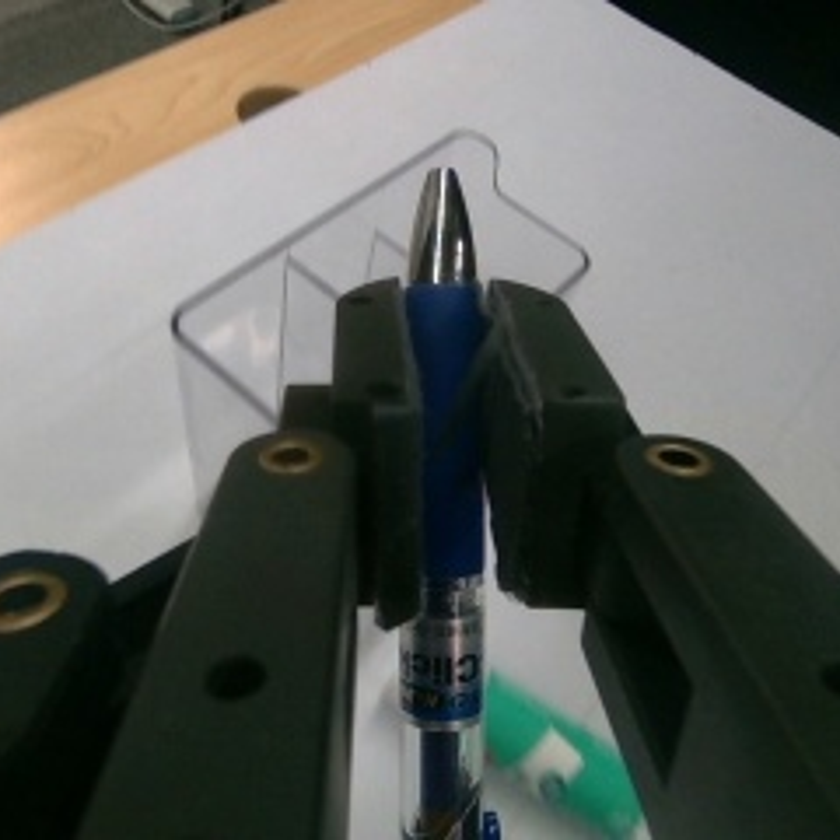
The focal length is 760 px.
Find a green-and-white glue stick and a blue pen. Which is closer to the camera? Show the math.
Green-and-white glue stick: pixel (544, 747), depth ≈ 22.1 cm
Blue pen: pixel (439, 635), depth ≈ 11.1 cm
Depths: 11.1 < 22.1
Closer to the camera: blue pen
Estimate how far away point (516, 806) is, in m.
0.234
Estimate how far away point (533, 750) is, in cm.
22.1
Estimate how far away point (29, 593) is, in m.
0.065
